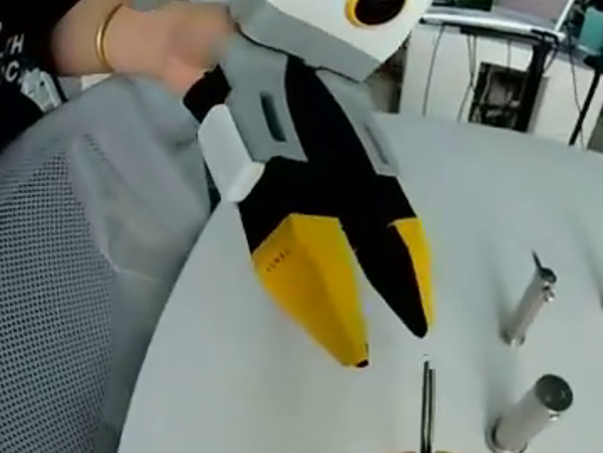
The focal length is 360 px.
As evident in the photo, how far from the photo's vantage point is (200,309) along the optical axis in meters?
0.25

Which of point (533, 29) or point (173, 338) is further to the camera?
point (533, 29)

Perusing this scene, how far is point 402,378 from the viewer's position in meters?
0.19

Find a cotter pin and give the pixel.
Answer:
(427, 408)

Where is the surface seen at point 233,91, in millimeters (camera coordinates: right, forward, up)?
(-26, 120, 48)

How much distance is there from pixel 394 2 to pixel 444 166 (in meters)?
0.29

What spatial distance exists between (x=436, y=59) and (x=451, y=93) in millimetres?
210

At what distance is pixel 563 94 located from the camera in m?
1.49

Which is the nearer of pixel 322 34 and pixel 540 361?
pixel 322 34

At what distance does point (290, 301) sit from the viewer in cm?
11.1

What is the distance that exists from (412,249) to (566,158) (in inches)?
17.92

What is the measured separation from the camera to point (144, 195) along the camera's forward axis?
279 millimetres

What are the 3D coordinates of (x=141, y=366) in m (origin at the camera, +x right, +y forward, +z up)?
(-0.116, 0.215, -0.086)

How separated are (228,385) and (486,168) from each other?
14.11 inches

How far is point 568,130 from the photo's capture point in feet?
5.14

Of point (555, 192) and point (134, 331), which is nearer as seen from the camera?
point (134, 331)

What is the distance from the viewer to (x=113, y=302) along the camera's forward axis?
23.6cm

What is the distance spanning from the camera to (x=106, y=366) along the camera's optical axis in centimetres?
21.4
